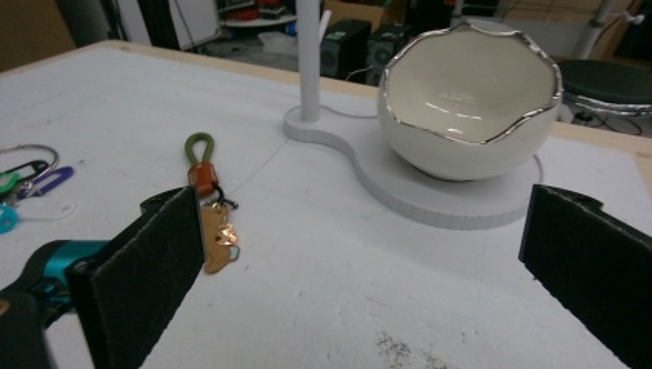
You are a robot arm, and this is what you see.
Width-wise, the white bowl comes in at 12.2 cm.
